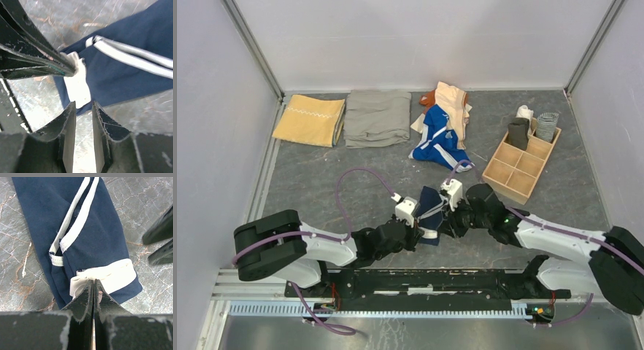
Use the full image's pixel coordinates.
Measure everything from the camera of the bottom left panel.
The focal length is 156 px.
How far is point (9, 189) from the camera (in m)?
0.15
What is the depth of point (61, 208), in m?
0.16
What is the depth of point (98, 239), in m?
0.16
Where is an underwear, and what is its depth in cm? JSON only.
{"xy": [85, 231], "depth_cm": 15.7}
